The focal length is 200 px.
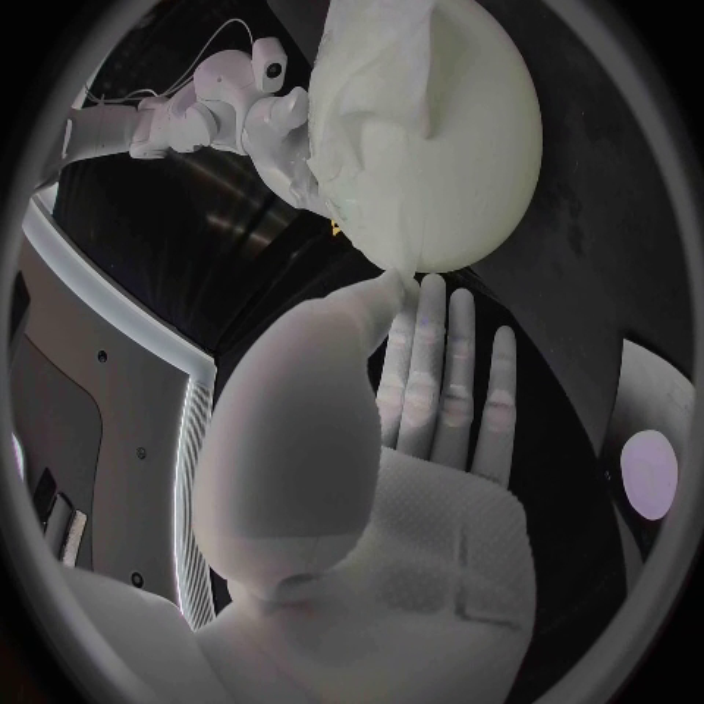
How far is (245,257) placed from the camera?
89.9 cm

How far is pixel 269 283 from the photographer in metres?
1.017

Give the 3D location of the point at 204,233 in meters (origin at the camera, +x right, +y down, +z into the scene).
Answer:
(-0.747, -0.471, 0.752)

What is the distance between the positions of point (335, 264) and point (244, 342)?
25.36 inches

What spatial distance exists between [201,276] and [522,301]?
126.3cm

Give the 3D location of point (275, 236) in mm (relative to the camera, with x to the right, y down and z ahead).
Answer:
(-406, -469, 893)

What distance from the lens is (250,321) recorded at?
1.043 meters

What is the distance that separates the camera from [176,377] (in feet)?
2.970

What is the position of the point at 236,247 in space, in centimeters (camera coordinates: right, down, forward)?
(-60.3, -43.0, 85.3)

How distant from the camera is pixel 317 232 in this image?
3.014ft

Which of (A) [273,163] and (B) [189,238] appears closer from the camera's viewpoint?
(A) [273,163]

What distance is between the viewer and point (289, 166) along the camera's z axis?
169mm

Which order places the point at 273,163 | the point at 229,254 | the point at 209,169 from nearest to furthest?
the point at 273,163 → the point at 209,169 → the point at 229,254

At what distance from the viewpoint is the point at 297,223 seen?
0.885 m

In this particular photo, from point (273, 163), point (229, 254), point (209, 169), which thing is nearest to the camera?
point (273, 163)

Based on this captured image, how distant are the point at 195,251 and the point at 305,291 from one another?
2.072ft

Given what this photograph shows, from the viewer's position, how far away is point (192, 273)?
83.0 centimetres

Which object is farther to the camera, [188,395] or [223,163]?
[188,395]

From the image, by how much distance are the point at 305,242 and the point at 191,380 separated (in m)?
0.977

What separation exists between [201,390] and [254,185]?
3.371 ft

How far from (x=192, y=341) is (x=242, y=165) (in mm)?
911

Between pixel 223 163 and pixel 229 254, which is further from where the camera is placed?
pixel 229 254

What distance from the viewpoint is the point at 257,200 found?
76.7cm
